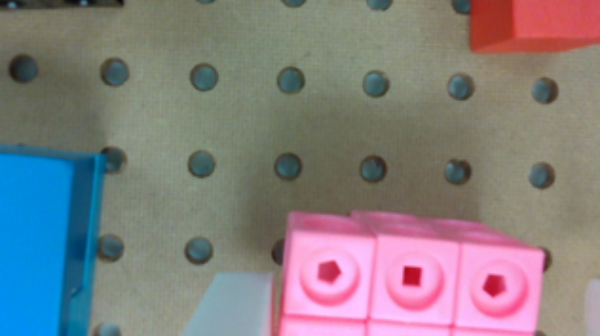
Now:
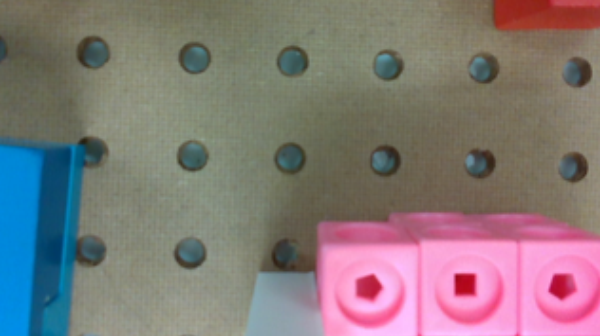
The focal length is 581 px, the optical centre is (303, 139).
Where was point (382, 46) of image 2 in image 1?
[370, 67]
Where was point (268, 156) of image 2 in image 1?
[269, 165]
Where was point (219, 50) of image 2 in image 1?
[225, 70]
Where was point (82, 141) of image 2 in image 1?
[104, 150]
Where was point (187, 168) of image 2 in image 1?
[196, 174]
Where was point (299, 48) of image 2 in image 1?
[296, 68]
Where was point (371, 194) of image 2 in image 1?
[360, 199]
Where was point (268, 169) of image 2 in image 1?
[269, 176]
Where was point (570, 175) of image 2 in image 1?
[539, 183]
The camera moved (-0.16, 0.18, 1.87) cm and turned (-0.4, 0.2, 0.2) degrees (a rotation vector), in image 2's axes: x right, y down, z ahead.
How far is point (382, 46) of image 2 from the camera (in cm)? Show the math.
Match in image 1: (370, 67)
Lens distortion: small
Without the rotation = (370, 67) rotated by (0.4, -0.2, -0.2) degrees = (368, 63)
Shift in y = 63 - 46 = 17 px
Pixels from centre = 63 - 139 = -76 px
Depth = (focal length · move down - pixels from centre · move ahead) / shift = (581 · 0.18 - (-76) · 1.87) / 17 = (104.58 - (-142.12)) / 17 = 246.7 / 17 = 14.5 cm
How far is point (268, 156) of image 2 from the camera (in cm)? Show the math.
Match in image 1: (269, 165)
Lens distortion: small
Without the rotation = (269, 165) rotated by (0.4, -0.2, -0.2) degrees = (267, 161)
Shift in y = 161 - 156 = 5 px, too small to triangulate
Estimated depth ≈ 15.3 cm
